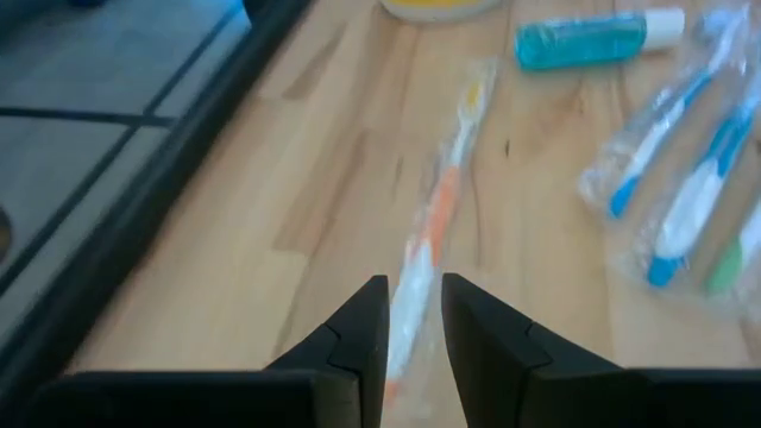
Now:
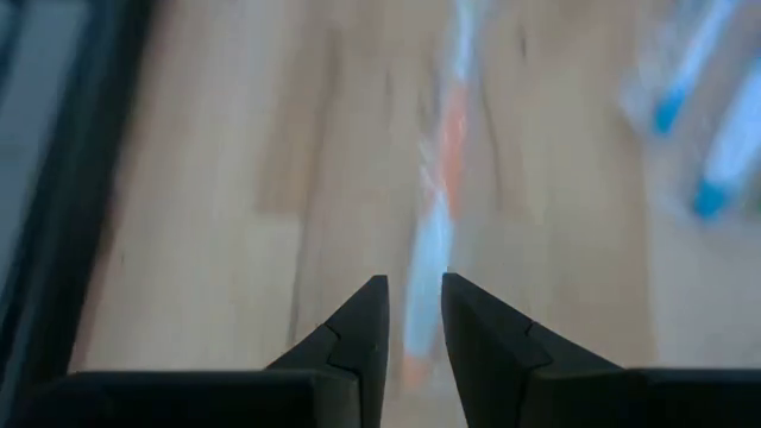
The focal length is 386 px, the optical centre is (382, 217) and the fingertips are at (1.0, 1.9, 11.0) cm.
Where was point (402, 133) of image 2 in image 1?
[405, 203]
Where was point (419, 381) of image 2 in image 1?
[393, 404]
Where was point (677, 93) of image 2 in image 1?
[627, 189]
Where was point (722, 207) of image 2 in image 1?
[671, 278]
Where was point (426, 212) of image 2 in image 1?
[413, 259]
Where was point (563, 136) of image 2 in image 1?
[533, 213]
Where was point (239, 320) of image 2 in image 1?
[234, 336]
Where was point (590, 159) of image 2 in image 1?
[555, 232]
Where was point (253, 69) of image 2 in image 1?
[297, 150]
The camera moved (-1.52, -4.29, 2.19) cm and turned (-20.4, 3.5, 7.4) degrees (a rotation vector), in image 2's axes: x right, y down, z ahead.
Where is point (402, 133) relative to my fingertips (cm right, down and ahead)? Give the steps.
Same point in image 1: (405, 203)
Lens distortion: small
Corrected for the turn = (405, 203) rotated by (20.4, -3.5, -7.4) degrees = (371, 56)
Shift in y = 56 − 133 = -77 px
Pixels from centre = 56 − 217 = -161 px
Depth = (focal length × move down − pixels from centre × move ahead) ÷ shift = (386 × (-4.29) − (-161) × 2.19) ÷ (-77) = (-1655.94 − (-352.59)) ÷ (-77) = -1303.35 ÷ (-77) = 16.9 cm
Right of the camera = (x − centre x) × depth ÷ focal length = (402 − 382) × 16.9 ÷ 386 = 0.9 cm
Down from the camera = (y − centre y) × depth ÷ focal length = (133 − 217) × 16.9 ÷ 386 = -3.7 cm
From the fingertips = (right, down, depth) − fingertips = (0.9, -3.7, 16.9) − (1.0, 1.9, 11.0) = (-0.1, -5.6, 5.9) cm
Between the fingers? no
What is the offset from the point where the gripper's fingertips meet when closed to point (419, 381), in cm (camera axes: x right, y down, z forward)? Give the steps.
Same point in image 1: (393, 404)
Lens distortion: small
Corrected for the turn = (393, 404) rotated by (20.4, -3.5, -7.4) degrees = (383, 253)
Shift in y = 253 − 381 = -128 px
Pixels from centre = 253 − 217 = 36 px
Depth = (focal length × move down − pixels from centre × move ahead) ÷ shift = (386 × (-4.29) − 36 × 2.19) ÷ (-128) = (-1655.94 − 78.84) ÷ (-128) = -1734.78 ÷ (-128) = 13.6 cm
Right of the camera = (x − centre x) × depth ÷ focal length = (419 − 382) × 13.6 ÷ 386 = 1.3 cm
Down from the camera = (y − centre y) × depth ÷ focal length = (381 − 217) × 13.6 ÷ 386 = 5.8 cm
From the fingertips = (right, down, depth) − fingertips = (1.3, 5.8, 13.6) − (1.0, 1.9, 11.0) = (0.3, 3.9, 2.6) cm
Between the fingers? no
